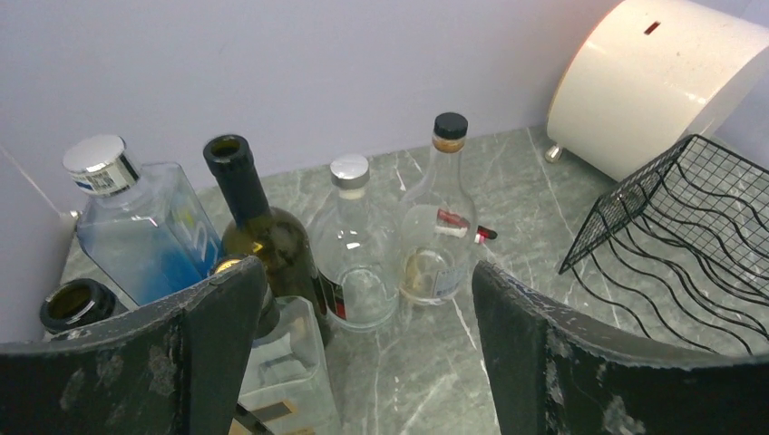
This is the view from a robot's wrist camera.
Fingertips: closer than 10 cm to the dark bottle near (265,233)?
nope
